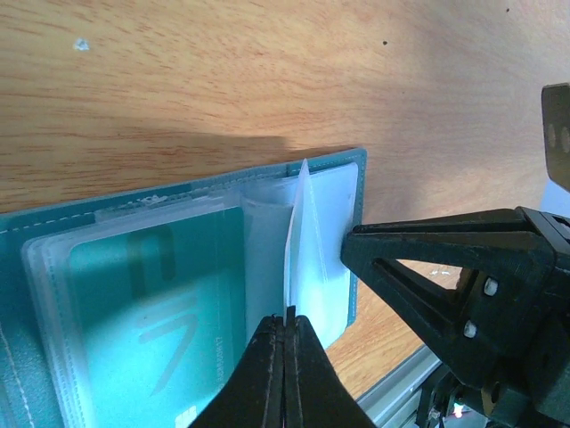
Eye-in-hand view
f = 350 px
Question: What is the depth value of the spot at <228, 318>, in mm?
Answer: 138

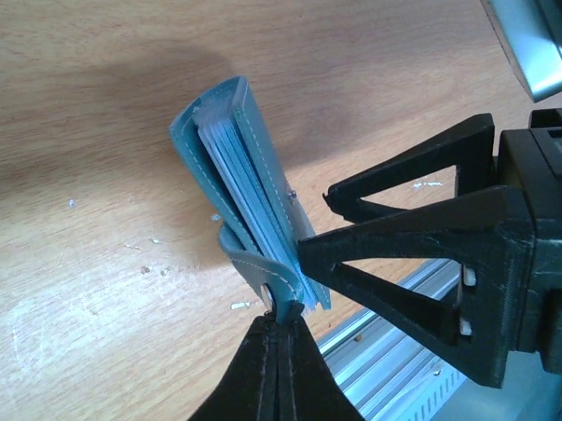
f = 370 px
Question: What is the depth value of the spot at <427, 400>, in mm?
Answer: 357

